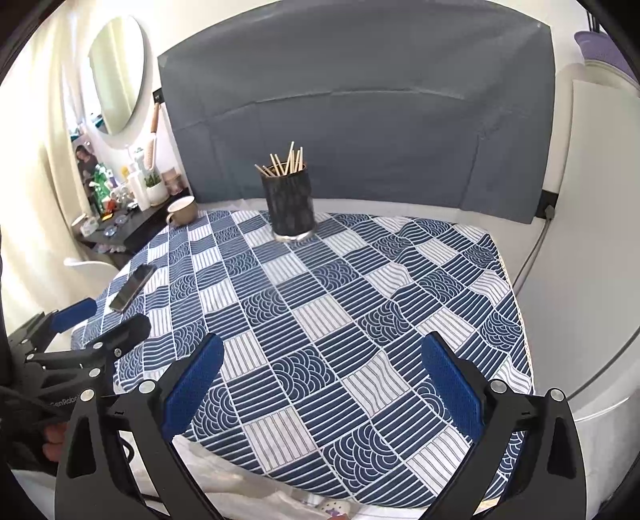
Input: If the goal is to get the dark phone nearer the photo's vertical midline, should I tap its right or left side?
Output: left
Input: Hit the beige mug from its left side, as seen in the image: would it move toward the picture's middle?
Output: yes
